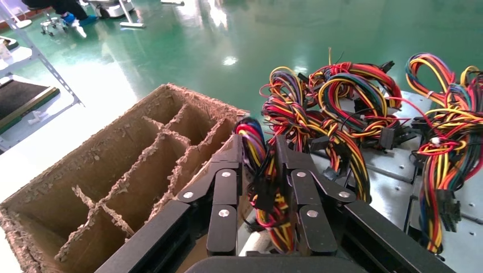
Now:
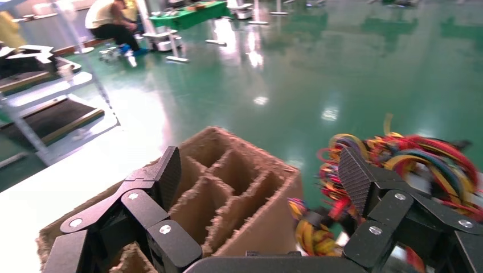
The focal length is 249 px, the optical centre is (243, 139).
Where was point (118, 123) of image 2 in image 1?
[78, 100]
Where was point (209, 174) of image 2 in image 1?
[166, 130]
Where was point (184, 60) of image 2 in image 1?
[139, 25]
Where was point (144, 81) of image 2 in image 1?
[100, 53]
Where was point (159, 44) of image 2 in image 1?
[109, 9]
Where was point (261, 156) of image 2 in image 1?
[215, 105]
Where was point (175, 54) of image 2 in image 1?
[129, 20]
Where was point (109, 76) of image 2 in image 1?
[57, 52]
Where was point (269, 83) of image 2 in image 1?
[234, 42]
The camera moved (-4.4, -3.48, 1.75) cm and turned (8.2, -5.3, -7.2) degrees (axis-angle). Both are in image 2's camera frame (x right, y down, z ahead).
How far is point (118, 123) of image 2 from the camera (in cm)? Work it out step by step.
Same point in image 1: (78, 100)
Lens distortion: small
Corrected for the turn = (78, 100) rotated by (-8.2, 5.3, 7.2) degrees = (115, 119)
Disparity in y = 119 - 123 = -4 px, too small to triangulate
Depth by eye ~ 185.0 cm
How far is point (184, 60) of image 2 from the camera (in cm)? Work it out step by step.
Same point in image 1: (139, 25)
Lens distortion: small
Corrected for the turn = (139, 25) rotated by (-8.2, 5.3, 7.2) degrees = (181, 59)
Disparity in x = 181 - 184 = -3 px, too small to triangulate
Depth by eye ~ 403.8 cm
